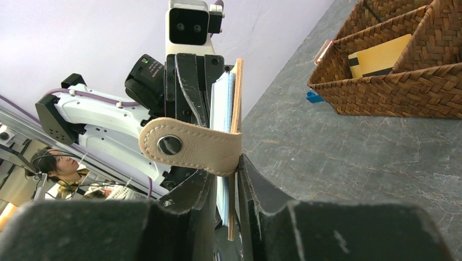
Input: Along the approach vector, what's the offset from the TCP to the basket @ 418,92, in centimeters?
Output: 9.9
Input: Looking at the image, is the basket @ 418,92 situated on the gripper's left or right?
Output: right
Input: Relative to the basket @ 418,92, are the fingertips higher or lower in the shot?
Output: lower
